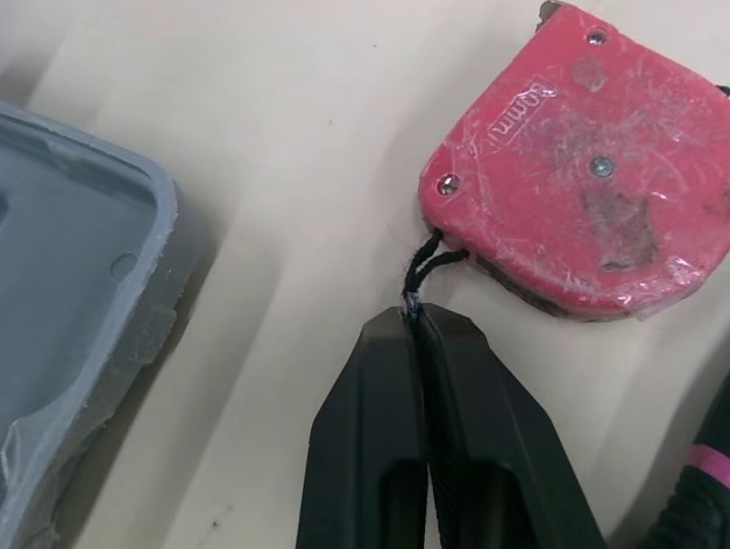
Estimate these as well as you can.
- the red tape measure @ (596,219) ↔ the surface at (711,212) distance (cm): 2.0
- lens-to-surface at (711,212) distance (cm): 8.5
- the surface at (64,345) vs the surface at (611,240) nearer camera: surface at (611,240)
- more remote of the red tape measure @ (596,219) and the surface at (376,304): surface at (376,304)
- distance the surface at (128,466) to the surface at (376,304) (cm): 7.1
